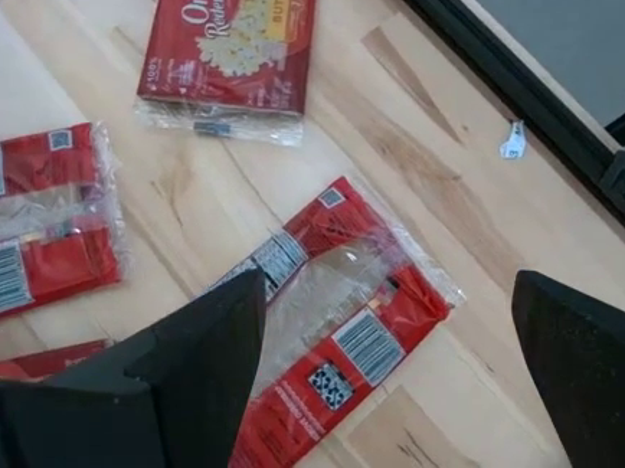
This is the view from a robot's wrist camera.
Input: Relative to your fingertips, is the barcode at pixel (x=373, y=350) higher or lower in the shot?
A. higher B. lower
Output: B
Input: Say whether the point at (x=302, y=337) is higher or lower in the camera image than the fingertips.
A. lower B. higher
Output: A
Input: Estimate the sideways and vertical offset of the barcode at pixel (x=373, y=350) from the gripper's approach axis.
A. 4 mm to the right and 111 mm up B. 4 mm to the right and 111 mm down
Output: B
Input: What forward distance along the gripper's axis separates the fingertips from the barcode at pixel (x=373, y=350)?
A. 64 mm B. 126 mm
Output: B
